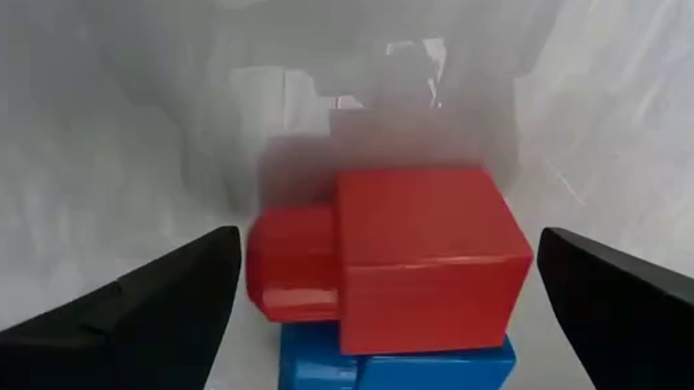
### What depth would a depth sensor at the camera report for the point at <74, 369> in inches?
2.1in

### What depth would a depth sensor at the camera report for the red block located at <426, 259> in inches?
3.6in

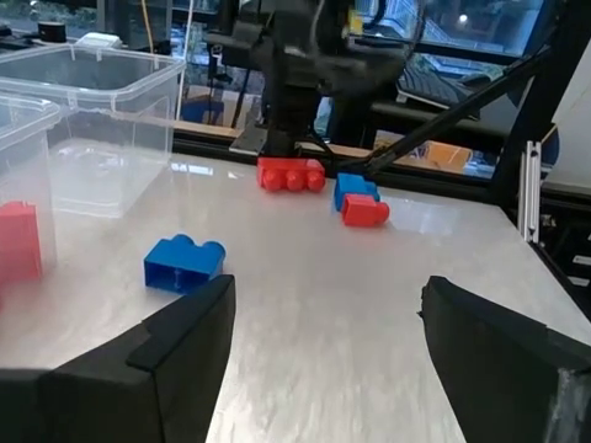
### What depth would a depth sensor at the camera report for the single blue block located at <184, 261> in inches?
13.8in

### What depth would a depth sensor at the camera report for the point at <72, 65> in inches?
21.3in

